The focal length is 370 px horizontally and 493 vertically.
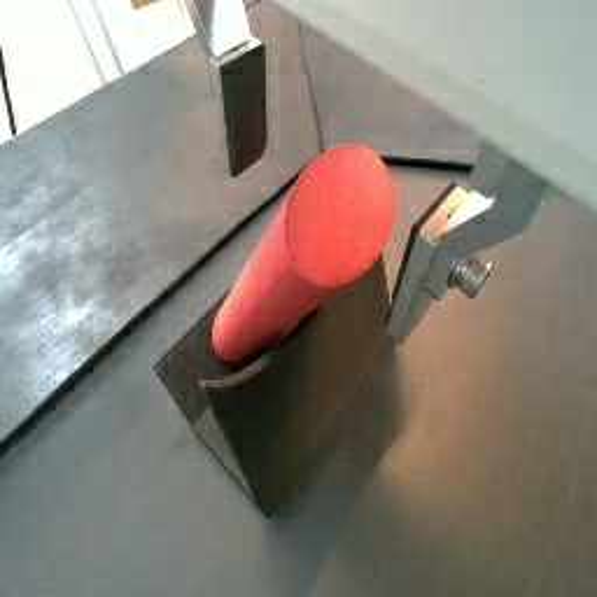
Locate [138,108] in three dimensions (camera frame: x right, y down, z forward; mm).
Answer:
(-178, -168, 422)

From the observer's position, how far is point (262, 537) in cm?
18.4

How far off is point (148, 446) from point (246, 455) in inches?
4.53

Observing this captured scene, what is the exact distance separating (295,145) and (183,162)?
14.2 centimetres

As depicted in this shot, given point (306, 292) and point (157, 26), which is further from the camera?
point (157, 26)

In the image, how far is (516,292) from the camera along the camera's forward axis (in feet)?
0.75

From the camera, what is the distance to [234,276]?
35.7 cm

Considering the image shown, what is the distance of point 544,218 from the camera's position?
265 millimetres

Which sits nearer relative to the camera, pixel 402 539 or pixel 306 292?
pixel 306 292

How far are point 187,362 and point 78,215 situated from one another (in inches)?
8.26

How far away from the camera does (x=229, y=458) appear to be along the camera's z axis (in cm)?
21.4

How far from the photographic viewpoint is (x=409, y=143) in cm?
38.0

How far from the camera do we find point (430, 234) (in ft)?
0.35

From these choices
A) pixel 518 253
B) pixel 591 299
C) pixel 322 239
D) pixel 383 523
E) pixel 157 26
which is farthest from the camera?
pixel 157 26

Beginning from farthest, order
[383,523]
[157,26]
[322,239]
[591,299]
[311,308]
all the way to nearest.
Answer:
1. [157,26]
2. [591,299]
3. [383,523]
4. [311,308]
5. [322,239]

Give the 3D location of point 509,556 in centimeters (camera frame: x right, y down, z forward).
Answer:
(8.8, 7.7, 14.6)

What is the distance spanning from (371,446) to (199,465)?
0.350 feet

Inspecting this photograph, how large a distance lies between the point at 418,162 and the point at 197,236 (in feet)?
0.79

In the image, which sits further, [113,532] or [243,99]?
[113,532]

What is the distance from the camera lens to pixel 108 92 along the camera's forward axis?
0.42 meters

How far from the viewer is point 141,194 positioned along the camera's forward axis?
391mm

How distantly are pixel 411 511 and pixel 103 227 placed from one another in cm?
34.3

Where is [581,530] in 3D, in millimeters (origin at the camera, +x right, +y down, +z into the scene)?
(115, 68, 144)
